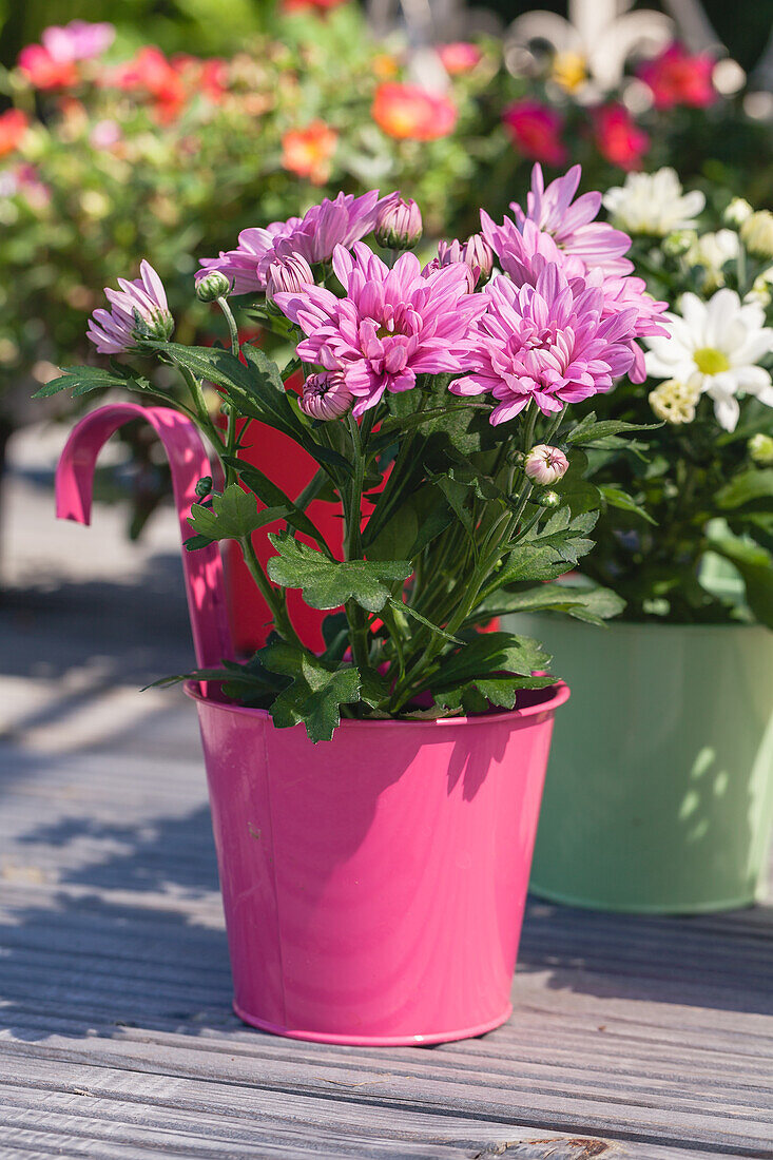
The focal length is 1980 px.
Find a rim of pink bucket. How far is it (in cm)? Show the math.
Pixel: (392, 722)
Edges: (187, 695), (560, 706)
Span in the image = sqrt((560 - 187)^2 + (706 - 695)^2) = 373 px
Physical span ≈ 13.0 cm
Distance from the camera = focal length * physical span / span in the image = 1980 * 13.0 / 373 = 69.0 cm
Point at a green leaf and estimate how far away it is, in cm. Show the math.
Pixel: (555, 602)
Edges: (476, 607), (624, 602)
Span in the image = sqrt((624 - 476)^2 + (607 - 602)^2) = 148 px
Physical span ≈ 5.3 cm
Distance from the camera = focal length * physical span / span in the image = 1980 * 5.3 / 148 = 70.9 cm
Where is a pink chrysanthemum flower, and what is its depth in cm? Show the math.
Pixel: (385, 322)
Edges: (302, 328), (485, 308)
Span in the image = sqrt((485 - 302)^2 + (328 - 308)^2) = 184 px
Physical span ≈ 5.6 cm
Distance from the camera = focal length * physical span / span in the image = 1980 * 5.6 / 184 = 60.3 cm
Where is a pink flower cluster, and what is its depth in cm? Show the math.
Pixel: (438, 304)
Edges: (94, 313), (665, 304)
Span in the image = sqrt((665 - 94)^2 + (313 - 304)^2) = 571 px
Physical span ≈ 17.7 cm
Distance from the camera = focal length * physical span / span in the image = 1980 * 17.7 / 571 = 61.4 cm
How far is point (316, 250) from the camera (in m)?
0.644
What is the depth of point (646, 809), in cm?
81.2
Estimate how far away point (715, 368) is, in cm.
73.4
